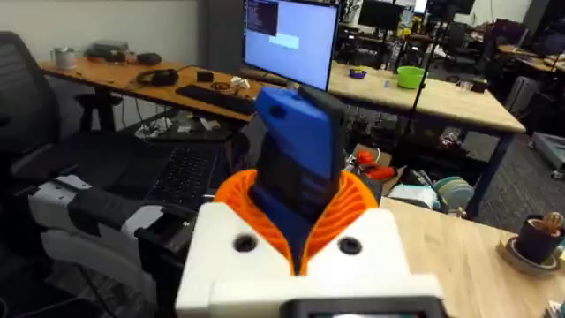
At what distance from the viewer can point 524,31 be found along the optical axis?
17.728 feet

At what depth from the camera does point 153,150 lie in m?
0.95

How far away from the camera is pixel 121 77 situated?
181.8 centimetres

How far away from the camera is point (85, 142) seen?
5.862 feet

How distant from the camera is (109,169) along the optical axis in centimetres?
160.4

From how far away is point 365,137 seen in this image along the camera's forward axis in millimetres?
2891

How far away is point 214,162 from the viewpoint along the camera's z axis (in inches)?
36.50

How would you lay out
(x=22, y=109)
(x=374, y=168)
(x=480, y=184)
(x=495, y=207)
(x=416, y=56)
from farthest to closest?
(x=416, y=56), (x=495, y=207), (x=480, y=184), (x=22, y=109), (x=374, y=168)

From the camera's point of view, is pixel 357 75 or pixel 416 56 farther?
pixel 416 56

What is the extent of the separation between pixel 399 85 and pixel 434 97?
0.30 metres

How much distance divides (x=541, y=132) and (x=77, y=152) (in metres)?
4.62

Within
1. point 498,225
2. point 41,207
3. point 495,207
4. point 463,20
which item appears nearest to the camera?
point 41,207

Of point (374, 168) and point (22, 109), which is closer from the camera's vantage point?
point (374, 168)

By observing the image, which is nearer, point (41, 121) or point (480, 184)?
point (41, 121)

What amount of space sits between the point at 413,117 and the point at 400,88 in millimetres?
423

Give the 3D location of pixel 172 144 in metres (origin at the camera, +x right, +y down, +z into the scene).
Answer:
(-0.352, -0.030, 0.999)

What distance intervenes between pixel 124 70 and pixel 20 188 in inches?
67.96

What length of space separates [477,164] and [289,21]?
150.8cm

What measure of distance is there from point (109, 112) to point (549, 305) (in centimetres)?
238.1

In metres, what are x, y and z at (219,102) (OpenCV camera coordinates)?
(-0.341, -0.265, 1.645)

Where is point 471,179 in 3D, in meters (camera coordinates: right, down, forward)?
(1.214, 0.168, 2.116)

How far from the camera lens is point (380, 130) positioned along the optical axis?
3.08 metres

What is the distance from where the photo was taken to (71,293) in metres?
1.49
